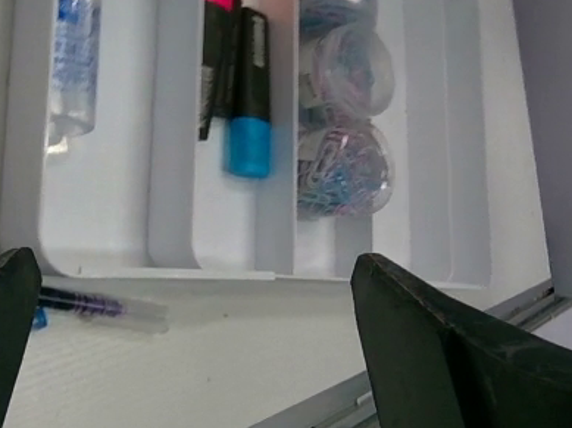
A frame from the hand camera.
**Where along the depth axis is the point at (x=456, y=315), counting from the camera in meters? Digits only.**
0.101

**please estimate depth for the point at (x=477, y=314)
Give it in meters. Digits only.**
0.104

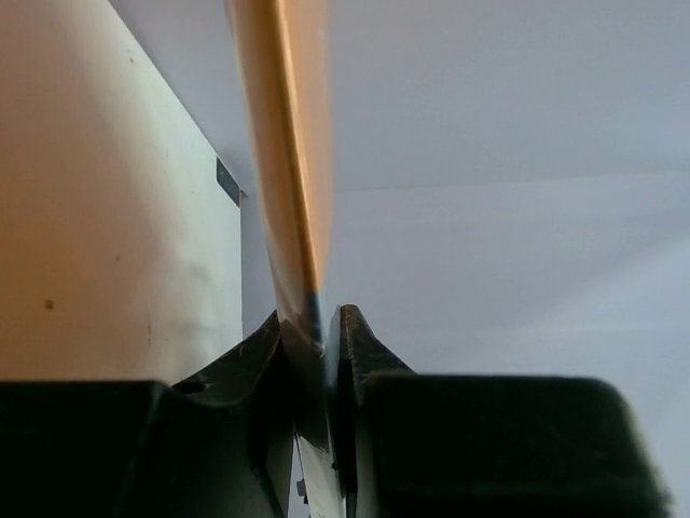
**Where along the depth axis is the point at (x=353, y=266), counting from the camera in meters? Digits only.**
0.686

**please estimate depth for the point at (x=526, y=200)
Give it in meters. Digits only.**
0.694

